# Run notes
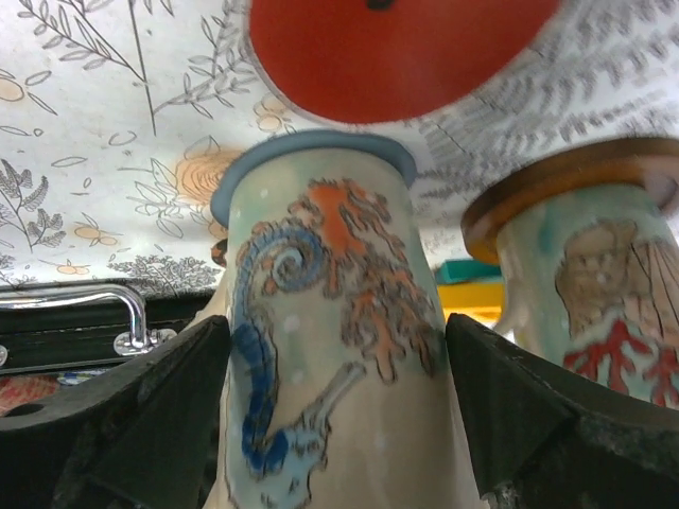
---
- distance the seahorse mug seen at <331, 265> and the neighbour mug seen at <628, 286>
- 126 mm.
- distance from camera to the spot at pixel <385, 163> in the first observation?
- 179 mm.
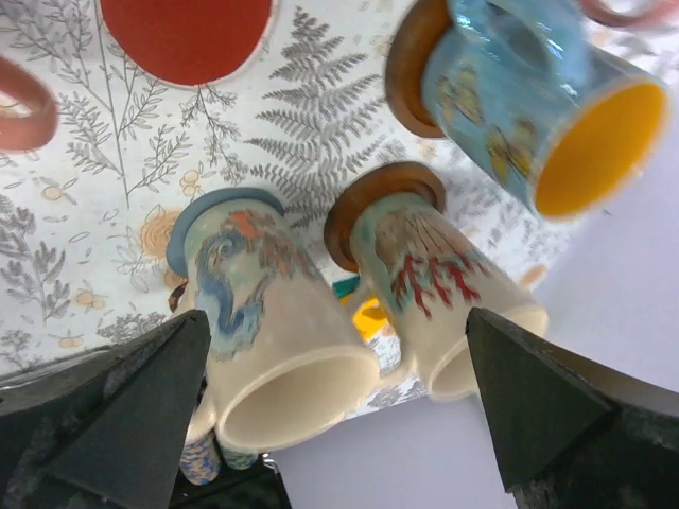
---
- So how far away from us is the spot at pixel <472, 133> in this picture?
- 260 mm.
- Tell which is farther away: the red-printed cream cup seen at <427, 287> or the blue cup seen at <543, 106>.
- The red-printed cream cup.
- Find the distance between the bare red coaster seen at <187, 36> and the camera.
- 233 mm.
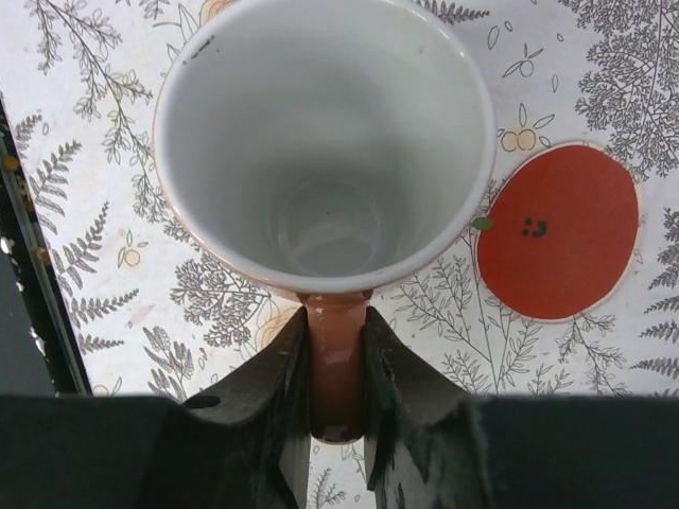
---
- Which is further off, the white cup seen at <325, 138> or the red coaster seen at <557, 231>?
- The red coaster.
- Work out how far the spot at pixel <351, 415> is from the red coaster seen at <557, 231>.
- 153 mm.
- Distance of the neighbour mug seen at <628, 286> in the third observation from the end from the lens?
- 184 mm.
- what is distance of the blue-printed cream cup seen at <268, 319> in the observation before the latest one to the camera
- 232 mm.
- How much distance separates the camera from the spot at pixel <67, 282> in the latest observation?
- 218 mm.
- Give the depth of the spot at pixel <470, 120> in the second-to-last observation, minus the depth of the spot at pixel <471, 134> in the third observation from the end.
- 84 mm.
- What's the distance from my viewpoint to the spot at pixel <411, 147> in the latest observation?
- 135 mm.
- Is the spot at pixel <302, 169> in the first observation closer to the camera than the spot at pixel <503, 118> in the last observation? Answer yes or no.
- Yes.
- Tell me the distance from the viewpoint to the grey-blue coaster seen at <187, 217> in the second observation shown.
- 307 mm.
